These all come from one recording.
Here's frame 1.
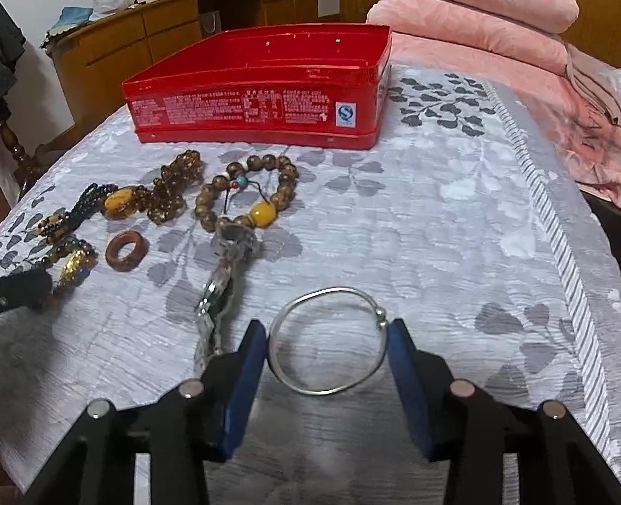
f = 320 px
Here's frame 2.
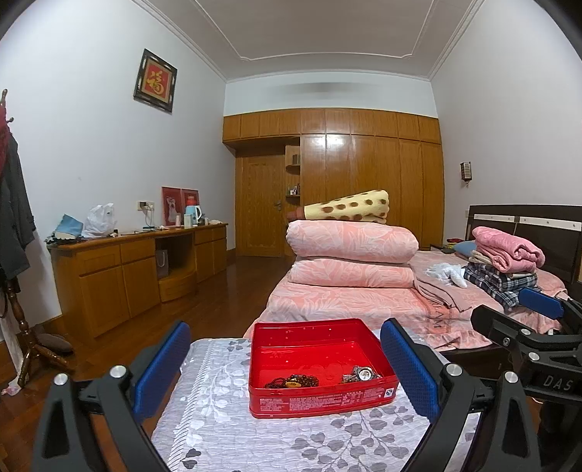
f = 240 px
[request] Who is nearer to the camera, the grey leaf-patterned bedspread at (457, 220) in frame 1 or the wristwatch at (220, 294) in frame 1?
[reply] The wristwatch.
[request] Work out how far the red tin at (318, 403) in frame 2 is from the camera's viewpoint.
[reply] 29.0 centimetres.
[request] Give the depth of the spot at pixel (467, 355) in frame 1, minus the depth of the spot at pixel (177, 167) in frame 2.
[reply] -248.8 centimetres.
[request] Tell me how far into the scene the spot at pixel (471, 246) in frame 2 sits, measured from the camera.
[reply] 170.9 centimetres.
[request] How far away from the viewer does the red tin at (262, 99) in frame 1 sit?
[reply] 23.2 centimetres.
